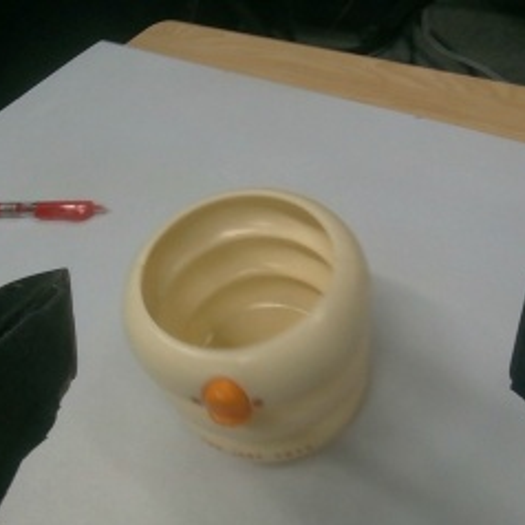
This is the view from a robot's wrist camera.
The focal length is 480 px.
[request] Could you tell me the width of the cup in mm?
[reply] 92
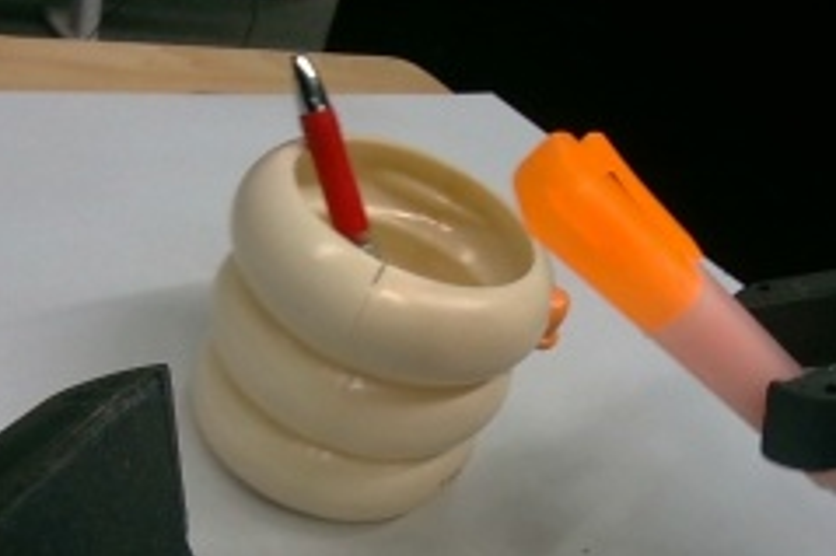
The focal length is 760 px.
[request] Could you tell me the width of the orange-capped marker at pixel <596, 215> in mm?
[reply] 20
